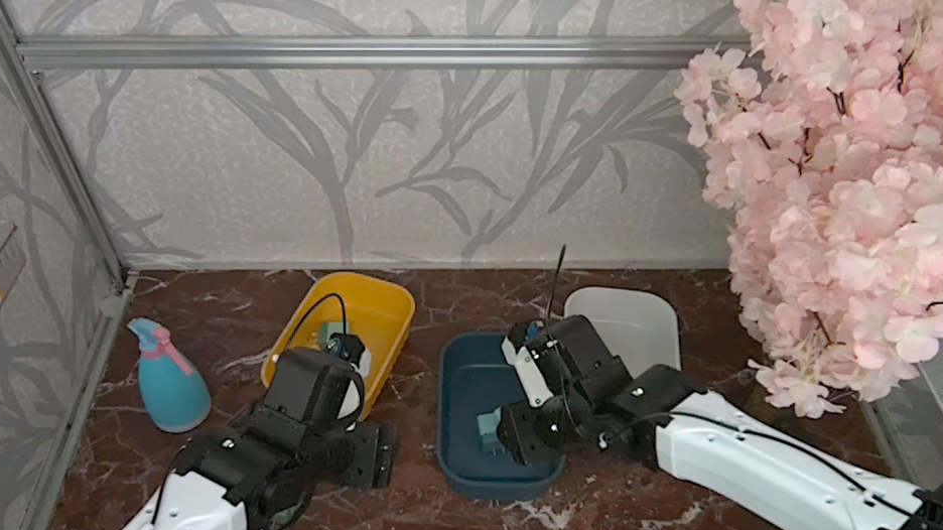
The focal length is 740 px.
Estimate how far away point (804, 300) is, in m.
0.624
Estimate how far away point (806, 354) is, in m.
0.653
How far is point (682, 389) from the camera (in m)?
0.618
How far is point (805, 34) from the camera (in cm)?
59.4
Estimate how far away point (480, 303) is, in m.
1.187
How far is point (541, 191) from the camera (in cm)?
116.8
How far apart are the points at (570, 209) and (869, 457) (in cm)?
55.8
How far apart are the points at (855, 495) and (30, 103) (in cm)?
104.6
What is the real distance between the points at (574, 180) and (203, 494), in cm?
80.8
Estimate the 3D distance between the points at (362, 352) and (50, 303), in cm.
59.4
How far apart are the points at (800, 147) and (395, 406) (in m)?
0.612
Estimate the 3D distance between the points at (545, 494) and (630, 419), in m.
0.385
